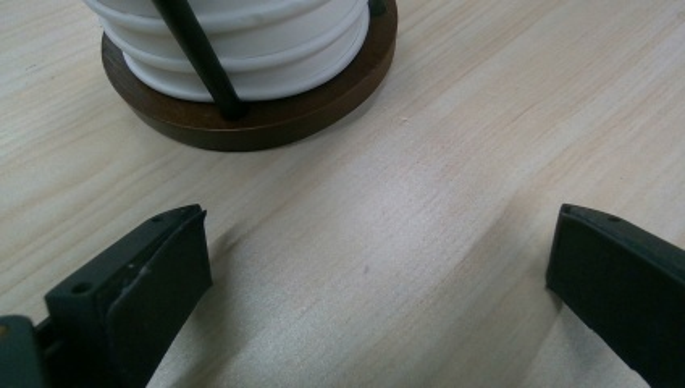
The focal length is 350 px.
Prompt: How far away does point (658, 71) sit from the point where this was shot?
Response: around 5.3in

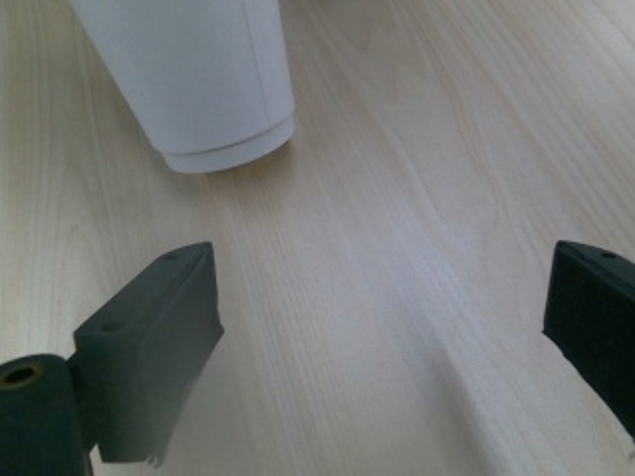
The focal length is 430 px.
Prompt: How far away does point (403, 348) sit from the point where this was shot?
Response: around 6.6in

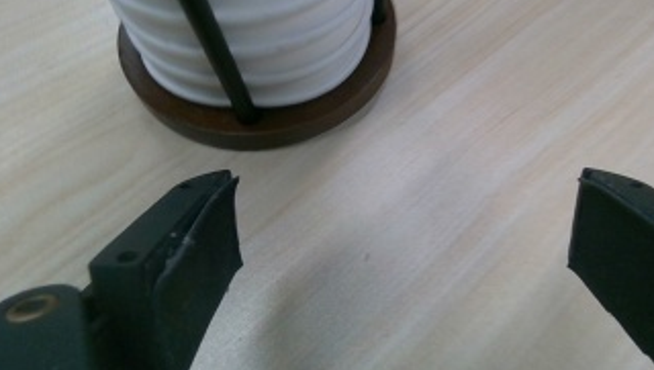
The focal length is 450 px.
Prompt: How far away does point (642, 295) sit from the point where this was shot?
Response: around 2.9in

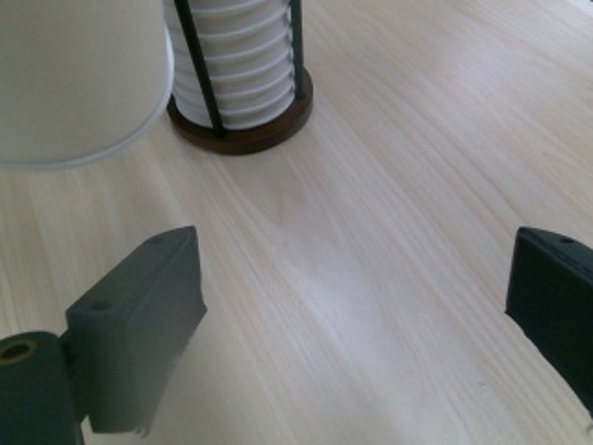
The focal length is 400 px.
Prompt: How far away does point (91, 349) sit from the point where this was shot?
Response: around 2.6in

